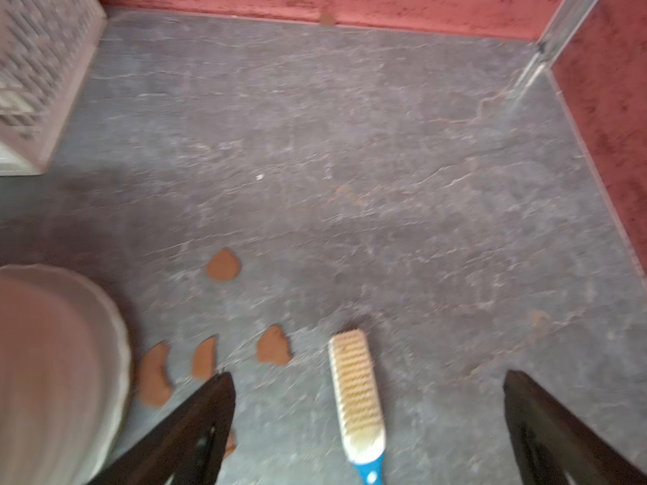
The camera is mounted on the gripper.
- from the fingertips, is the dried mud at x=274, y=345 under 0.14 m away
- nope
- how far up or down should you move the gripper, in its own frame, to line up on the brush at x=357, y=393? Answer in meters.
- 0.129 m down
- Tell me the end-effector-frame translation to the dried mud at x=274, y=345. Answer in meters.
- 0.090 m left, 0.121 m down, 0.131 m forward
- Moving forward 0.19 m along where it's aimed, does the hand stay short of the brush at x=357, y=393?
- nope
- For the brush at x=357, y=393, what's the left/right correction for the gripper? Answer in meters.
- 0.012 m left
